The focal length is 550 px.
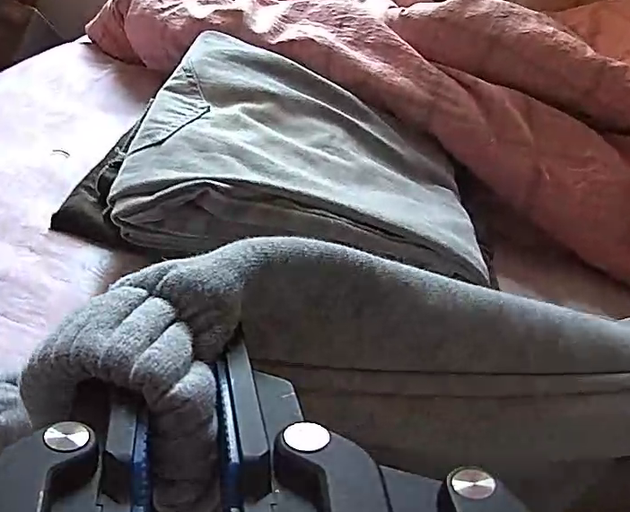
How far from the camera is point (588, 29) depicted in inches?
35.72

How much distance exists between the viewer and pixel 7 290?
11.54 inches

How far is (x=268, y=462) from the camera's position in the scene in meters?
0.078

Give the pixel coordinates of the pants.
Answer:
(491, 352)

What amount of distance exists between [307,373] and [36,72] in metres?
0.656

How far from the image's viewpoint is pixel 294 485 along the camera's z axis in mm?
77

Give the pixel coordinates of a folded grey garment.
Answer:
(293, 162)

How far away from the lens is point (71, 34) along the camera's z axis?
4.249ft

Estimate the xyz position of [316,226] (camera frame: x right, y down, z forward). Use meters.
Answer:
(0.001, -0.018, 0.333)

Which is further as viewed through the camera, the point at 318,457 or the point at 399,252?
the point at 399,252

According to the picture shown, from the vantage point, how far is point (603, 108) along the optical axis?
1.657 ft

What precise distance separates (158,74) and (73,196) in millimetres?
390

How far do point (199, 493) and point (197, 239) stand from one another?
0.833 ft

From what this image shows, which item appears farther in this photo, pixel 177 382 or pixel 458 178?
pixel 458 178

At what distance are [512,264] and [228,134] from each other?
29.3cm

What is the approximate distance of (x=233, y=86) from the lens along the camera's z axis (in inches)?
17.47

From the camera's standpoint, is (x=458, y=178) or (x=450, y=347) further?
(x=458, y=178)

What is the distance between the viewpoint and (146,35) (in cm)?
63.0

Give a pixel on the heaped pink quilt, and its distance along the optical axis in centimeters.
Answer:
[581,108], 51.0 centimeters

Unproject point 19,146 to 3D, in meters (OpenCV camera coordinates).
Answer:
(-0.269, -0.098, 0.445)
